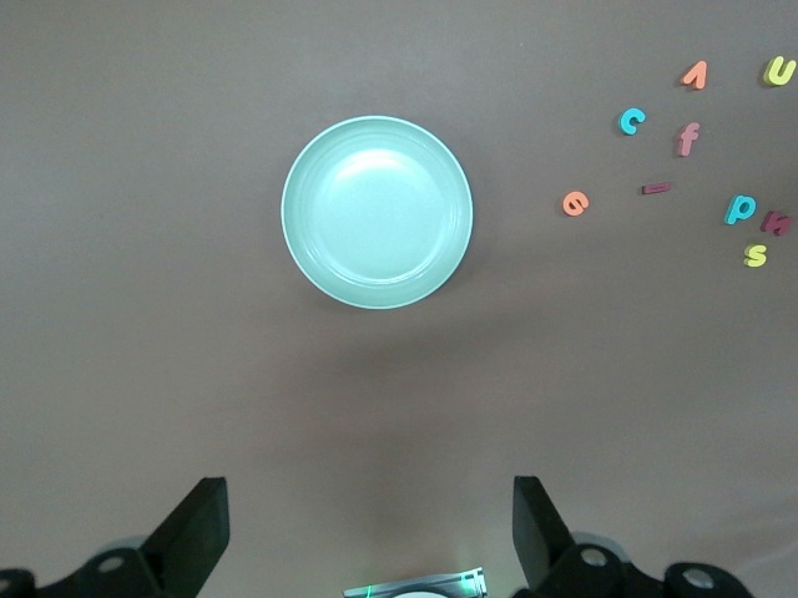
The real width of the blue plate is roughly 19.6 cm.
